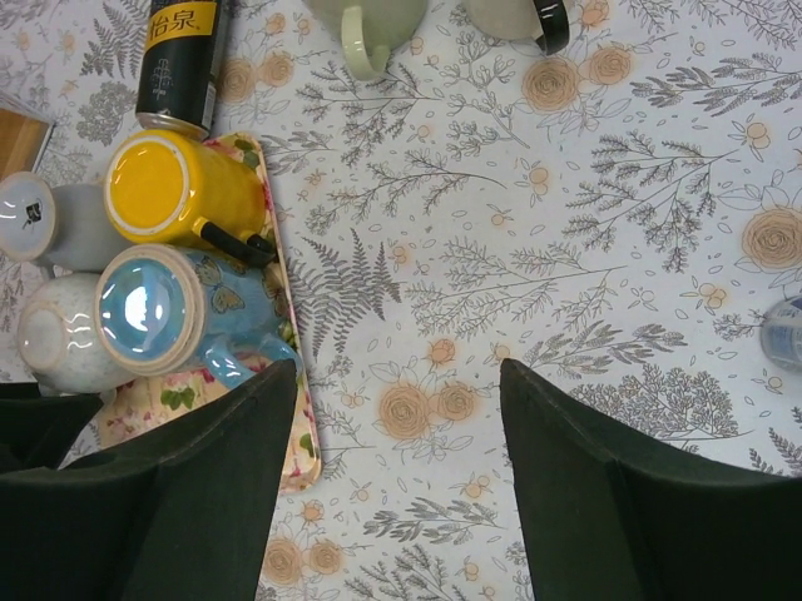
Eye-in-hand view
(1) If the gripper moved left, as seen from its wrist camera, would that carry it toward the speckled white mug at x=65, y=356?
Solution: yes
(2) To place a caption next to the speckled white mug at x=65, y=356 inside the gap between the speckled white mug at x=65, y=356 and the gripper, should it sit to the right or left of the speckled white mug at x=65, y=356?
Solution: right
(3) In a top-to-bottom list of what's in the photo, would the speckled white mug at x=65, y=356 be placed after the yellow mug at x=177, y=193?
Solution: yes
